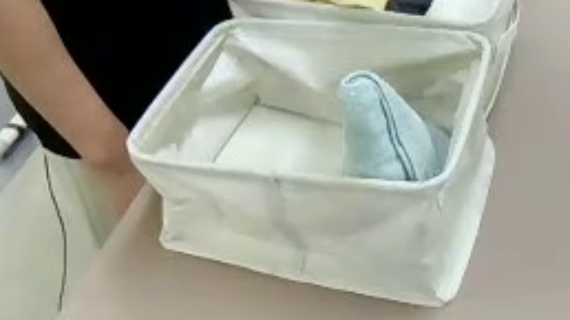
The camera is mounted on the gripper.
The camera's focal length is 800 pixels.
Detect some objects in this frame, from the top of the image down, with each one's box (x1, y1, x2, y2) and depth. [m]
white fabric storage basket: [128, 20, 495, 305], 0.810 m
light blue rolled cloth: [340, 73, 448, 181], 0.583 m

